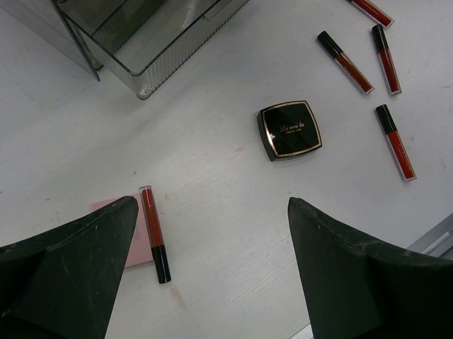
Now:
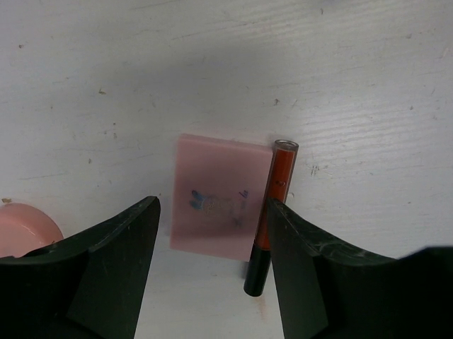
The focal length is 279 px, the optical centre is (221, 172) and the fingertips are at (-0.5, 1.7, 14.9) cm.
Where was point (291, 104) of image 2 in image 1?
[142, 171]
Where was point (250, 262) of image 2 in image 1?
[154, 260]
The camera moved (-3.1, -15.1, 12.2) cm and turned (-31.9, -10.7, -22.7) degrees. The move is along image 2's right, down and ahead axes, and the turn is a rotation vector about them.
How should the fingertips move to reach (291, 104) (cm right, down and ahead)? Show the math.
In image 1: (142, 171)
Lens distortion: small
Corrected for the turn = (142, 171) rotated by (31.9, 10.7, 22.7) degrees = (228, -23)
Shift in y = -23 - 104 = -127 px
Pixels from centre = -23 - 172 = -195 px
Depth = (focal length × move down - pixels from centre × move ahead) / shift = (279 × (-15.1) - (-195) × 12.2) / (-127) = (-4212.9 - (-2379)) / (-127) = -1833.9 / (-127) = 14.4 cm
Right of the camera = (x - centre x) × depth / focal length = (291 - 221) × 14.4 / 279 = 3.6 cm
Down from the camera = (y - centre y) × depth / focal length = (104 - 172) × 14.4 / 279 = -3.5 cm
Offset = (right, down, depth) - fingertips = (3.6, -3.5, 14.4) - (-0.5, 1.7, 14.9) = (4.1, -5.2, -0.5) cm
Would the fingertips close on that exact spot? no
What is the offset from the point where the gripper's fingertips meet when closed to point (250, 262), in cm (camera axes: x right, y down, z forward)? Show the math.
In image 1: (154, 260)
Lens distortion: small
Corrected for the turn = (154, 260) rotated by (31.9, 10.7, 22.7) degrees = (210, 82)
Shift in y = 82 - 262 = -180 px
Pixels from centre = 82 - 172 = -90 px
Depth = (focal length × move down - pixels from centre × move ahead) / shift = (279 × (-15.1) - (-90) × 12.2) / (-180) = (-4212.9 - (-1098)) / (-180) = -3114.9 / (-180) = 17.3 cm
Right of the camera = (x - centre x) × depth / focal length = (250 - 221) × 17.3 / 279 = 1.8 cm
Down from the camera = (y - centre y) × depth / focal length = (262 - 172) × 17.3 / 279 = 5.6 cm
Offset = (right, down, depth) - fingertips = (1.8, 5.6, 17.3) - (-0.5, 1.7, 14.9) = (2.3, 3.9, 2.4) cm
Would the fingertips close on that exact spot? no
